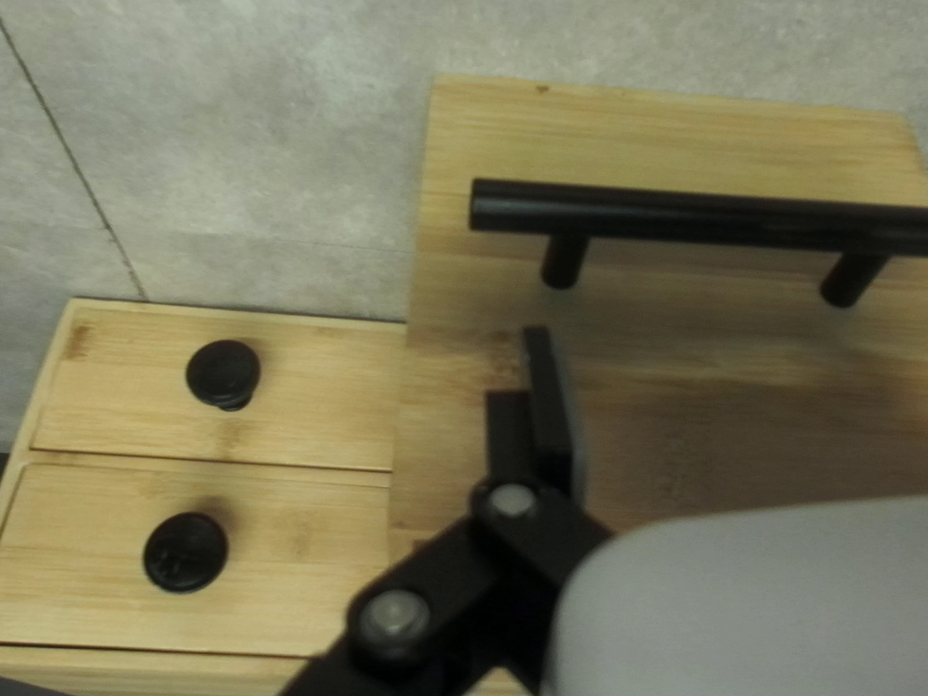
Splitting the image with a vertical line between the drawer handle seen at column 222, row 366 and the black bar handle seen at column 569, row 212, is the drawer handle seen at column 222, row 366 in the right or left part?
left
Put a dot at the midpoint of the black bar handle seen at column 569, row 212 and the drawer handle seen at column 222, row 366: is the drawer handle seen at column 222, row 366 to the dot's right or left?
left
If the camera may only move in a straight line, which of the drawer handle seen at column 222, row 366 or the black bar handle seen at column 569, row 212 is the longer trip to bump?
the drawer handle
